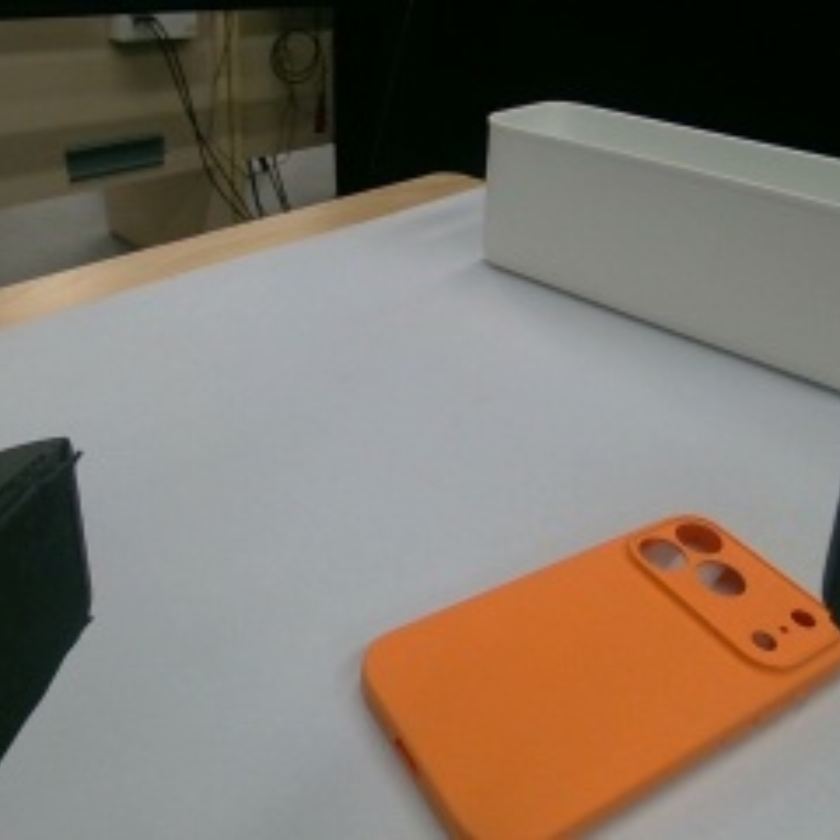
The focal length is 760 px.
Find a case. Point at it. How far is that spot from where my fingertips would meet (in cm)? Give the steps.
Where the fingertips would meet: pixel (439, 470), depth ≈ 11.4 cm
Case: pixel (603, 673), depth ≈ 22.9 cm
Ahead = object depth − fingertip depth = 22.9 − 11.4 = 11.5 cm
Right of the fingertips ≈ 5.9 cm
Down from the fingertips ≈ 6.9 cm
Straight-line distance = √(ahead² + right² + down²) = √(11.5² + 5.9² + 6.9²) = 14.7 cm
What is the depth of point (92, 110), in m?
1.428
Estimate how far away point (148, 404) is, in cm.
35.7
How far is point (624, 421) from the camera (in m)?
0.366
